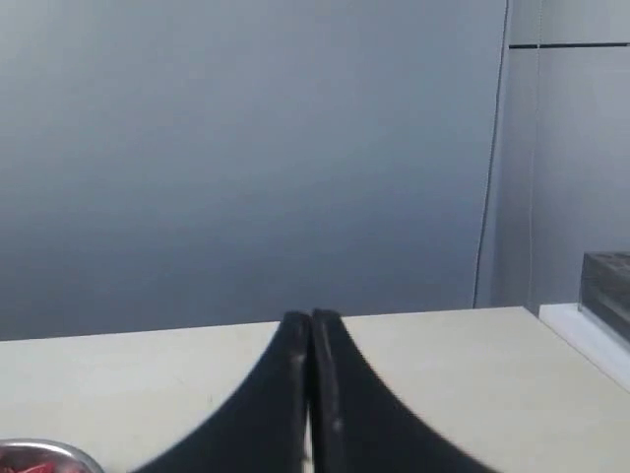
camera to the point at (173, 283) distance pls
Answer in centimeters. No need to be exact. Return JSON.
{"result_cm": 86}

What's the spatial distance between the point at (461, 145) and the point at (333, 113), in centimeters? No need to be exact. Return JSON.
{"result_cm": 25}

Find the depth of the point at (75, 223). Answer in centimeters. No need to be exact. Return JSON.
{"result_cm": 80}

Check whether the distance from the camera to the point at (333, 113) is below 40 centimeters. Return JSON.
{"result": false}

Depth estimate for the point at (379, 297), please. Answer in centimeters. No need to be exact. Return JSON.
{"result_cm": 94}

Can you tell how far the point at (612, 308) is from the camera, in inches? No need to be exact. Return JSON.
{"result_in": 25}

